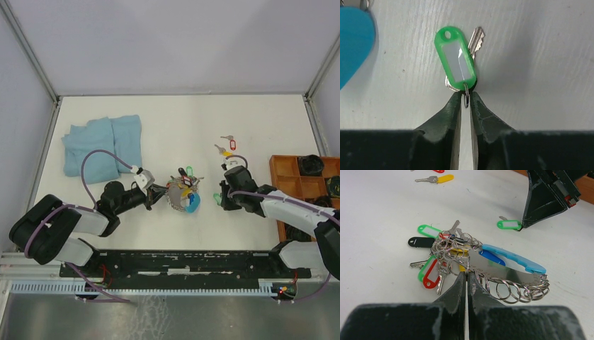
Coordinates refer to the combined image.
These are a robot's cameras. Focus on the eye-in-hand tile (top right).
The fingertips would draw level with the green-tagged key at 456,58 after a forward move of 1.9 cm.
